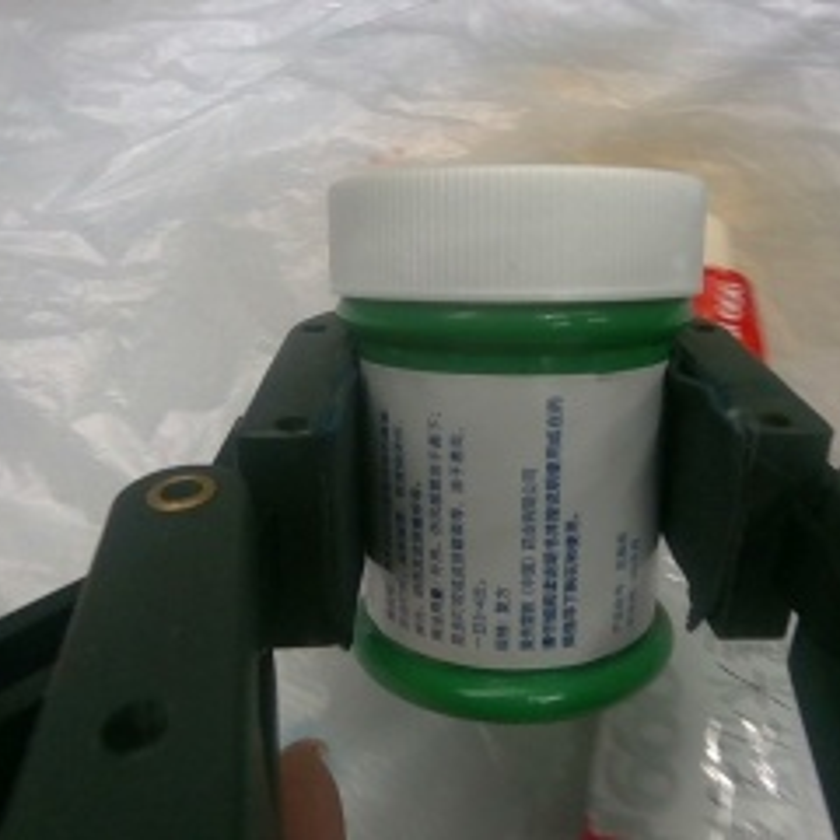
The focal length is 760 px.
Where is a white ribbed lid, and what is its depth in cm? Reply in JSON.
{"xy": [502, 236], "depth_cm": 8.1}
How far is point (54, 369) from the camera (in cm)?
14.3
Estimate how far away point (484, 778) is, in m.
0.109
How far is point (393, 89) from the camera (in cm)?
19.6
